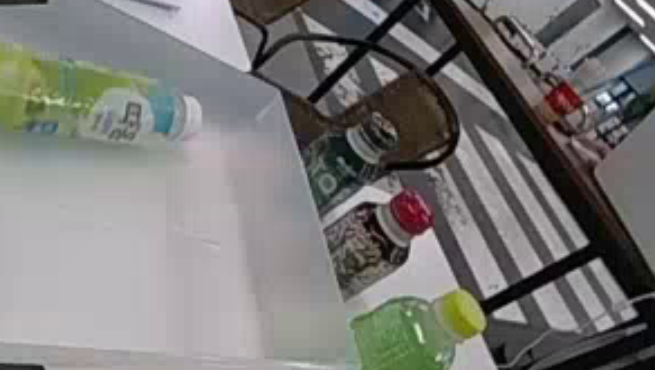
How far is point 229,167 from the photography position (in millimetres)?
467

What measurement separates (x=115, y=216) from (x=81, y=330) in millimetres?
92

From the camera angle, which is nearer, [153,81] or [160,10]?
[153,81]

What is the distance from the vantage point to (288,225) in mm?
390

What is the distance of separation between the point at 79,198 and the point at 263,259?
150mm

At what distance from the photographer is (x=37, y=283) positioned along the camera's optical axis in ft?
0.905

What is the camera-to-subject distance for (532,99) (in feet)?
4.078

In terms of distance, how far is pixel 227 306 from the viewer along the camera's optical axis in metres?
0.370

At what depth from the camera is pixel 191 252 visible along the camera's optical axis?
37.6 centimetres

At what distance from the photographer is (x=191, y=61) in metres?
0.398

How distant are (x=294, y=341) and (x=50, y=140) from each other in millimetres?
233

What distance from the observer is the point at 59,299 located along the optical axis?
280 millimetres

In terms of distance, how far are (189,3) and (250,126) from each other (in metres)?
0.500

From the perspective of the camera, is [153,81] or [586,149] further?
[586,149]

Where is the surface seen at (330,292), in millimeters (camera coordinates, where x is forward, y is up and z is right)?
(336, -74, 2)

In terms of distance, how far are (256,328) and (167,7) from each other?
61.2cm

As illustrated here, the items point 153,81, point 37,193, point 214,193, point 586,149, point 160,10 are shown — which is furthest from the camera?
point 586,149

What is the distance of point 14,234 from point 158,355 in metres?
0.148

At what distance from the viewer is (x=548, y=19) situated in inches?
297.26

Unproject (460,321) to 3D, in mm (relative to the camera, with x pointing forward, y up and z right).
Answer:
(310, -85, 82)

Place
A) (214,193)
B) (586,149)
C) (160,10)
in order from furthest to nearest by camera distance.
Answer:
1. (586,149)
2. (160,10)
3. (214,193)

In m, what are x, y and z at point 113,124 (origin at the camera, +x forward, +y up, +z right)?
(0.344, 0.045, -0.158)

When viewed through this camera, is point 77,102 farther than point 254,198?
No
